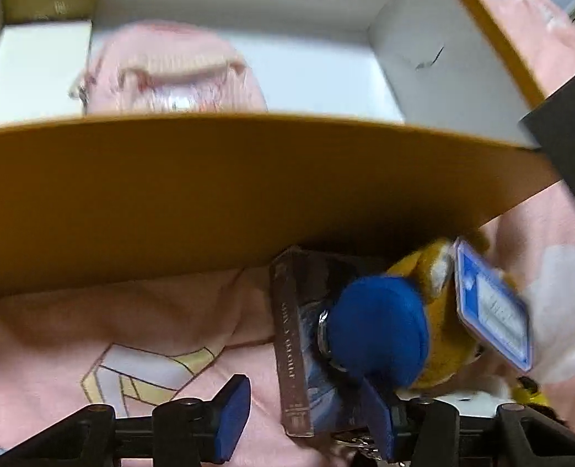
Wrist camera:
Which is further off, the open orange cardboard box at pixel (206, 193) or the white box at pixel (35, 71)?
the white box
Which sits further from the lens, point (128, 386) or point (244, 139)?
point (128, 386)
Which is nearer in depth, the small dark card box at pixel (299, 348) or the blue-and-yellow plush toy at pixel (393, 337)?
the blue-and-yellow plush toy
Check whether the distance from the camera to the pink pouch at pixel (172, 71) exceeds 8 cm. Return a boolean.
true
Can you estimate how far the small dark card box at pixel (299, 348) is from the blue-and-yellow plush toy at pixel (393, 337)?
~4.7 cm
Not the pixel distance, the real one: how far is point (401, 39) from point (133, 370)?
~29.7 cm
